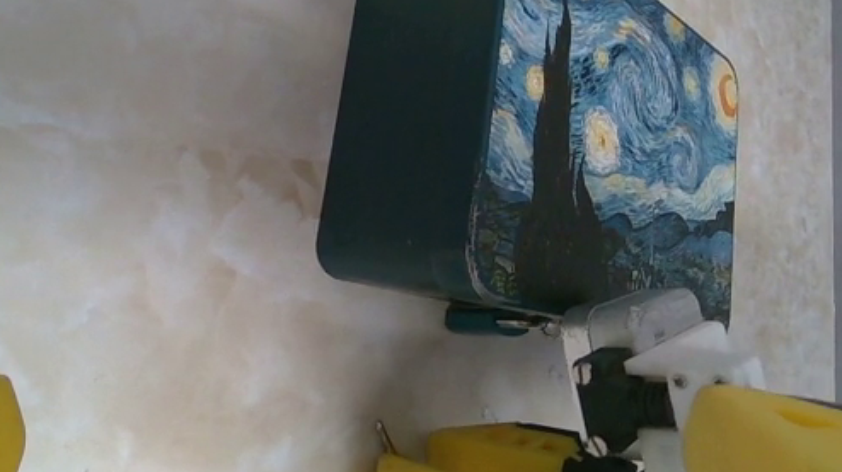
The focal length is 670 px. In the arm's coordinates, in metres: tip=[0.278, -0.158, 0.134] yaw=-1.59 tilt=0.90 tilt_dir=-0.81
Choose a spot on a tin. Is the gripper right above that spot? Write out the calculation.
Tin: at (607, 155)
Going straight down, the gripper lands at: (60, 333)
Gap right in the picture ≈ 0.152 m
Gap up in the picture ≈ 0.057 m
Picture right, in the arm's axes = (cos(yaw), sin(yaw)) = (cos(-1.59), sin(-1.59)) = (-0.019, -1.000)
Picture up, in the arm's axes = (-sin(yaw), cos(yaw)) = (1.000, -0.019)
Move = gap right × picture right + gap up × picture up = 0.152 × (-0.019, -1.000) + 0.057 × (1.000, -0.019) = (0.054, -0.153) m
Goal = tip + move = (0.278, -0.158) + (0.054, -0.153) = (0.332, -0.311) m
Distance to move = √(0.054² + (-0.153)²) = 0.162 m
Lined up (within 0.02 m)? 0.162 ≥ 0.02, so no
